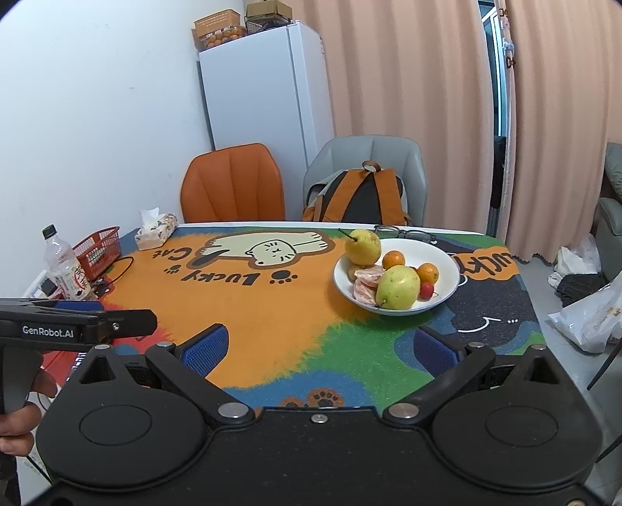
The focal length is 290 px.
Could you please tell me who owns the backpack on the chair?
Can't tell from the photo.
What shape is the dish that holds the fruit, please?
The dish is round.
What's the spatial distance between the backpack at x=362, y=195 and the spot at x=551, y=371?
89.8 centimeters
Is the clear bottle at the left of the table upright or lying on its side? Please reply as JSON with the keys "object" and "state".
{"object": "bottle", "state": "upright"}
how far away is the small red fruit at x=427, y=290 from the white bowl at x=447, y=257
8.8 centimeters
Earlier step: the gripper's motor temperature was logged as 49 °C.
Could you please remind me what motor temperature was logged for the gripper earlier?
The gripper's motor temperature was logged as 49 °C.
What's the z-distance of the spot at x=486, y=224 from the camera?
161.8 centimeters
